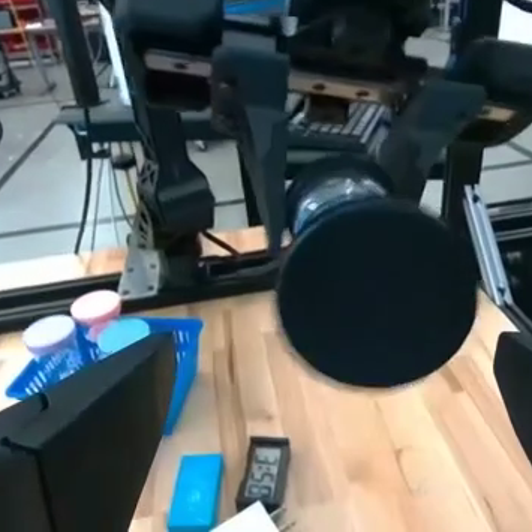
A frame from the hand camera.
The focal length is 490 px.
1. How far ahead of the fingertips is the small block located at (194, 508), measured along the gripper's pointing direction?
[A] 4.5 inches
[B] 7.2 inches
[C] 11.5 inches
B
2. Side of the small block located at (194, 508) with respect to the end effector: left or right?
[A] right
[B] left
B
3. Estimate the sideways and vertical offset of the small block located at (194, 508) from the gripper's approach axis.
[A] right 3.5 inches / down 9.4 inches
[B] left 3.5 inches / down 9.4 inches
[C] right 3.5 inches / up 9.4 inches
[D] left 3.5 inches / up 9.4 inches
B
